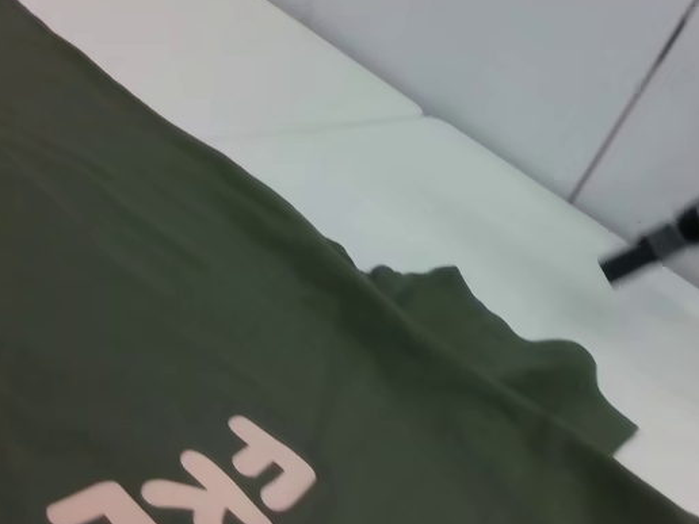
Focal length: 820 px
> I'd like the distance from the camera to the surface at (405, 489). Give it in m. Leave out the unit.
0.381
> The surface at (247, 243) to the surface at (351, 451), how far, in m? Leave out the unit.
0.168
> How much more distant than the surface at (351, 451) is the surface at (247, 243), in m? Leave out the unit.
0.119
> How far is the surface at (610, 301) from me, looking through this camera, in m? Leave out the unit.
0.678
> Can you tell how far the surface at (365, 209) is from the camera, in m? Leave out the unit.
0.626
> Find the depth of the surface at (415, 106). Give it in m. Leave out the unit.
0.909
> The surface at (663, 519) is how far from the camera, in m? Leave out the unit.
0.404
